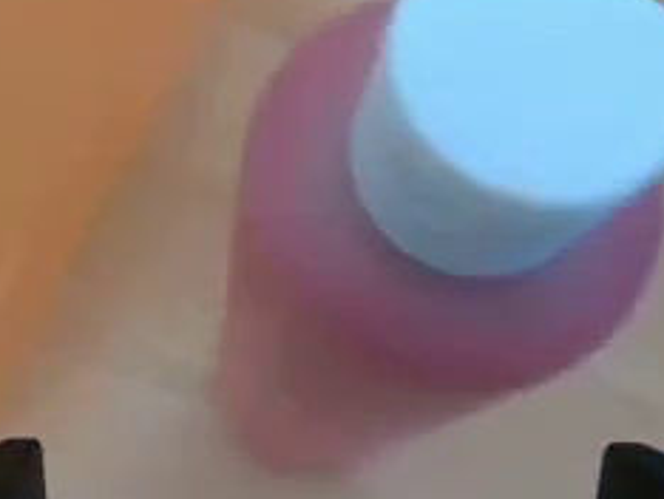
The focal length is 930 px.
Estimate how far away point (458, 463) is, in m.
0.233
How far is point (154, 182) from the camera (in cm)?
24.6
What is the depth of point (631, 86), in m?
0.084
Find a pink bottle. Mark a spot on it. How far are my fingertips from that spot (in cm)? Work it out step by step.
Where the fingertips would meet: at (334, 482), depth ≈ 10.9 cm
Pink bottle: at (480, 109), depth ≈ 8.3 cm
Forward = object depth - fingertip depth = 8.3 - 10.9 = -2.6 cm
Right of the fingertips ≈ 1.1 cm
Down from the fingertips ≈ -3.8 cm
Distance = √(forward² + right² + down²) = √((-2.6)² + 1.1² + (-3.8)²) = 4.7 cm
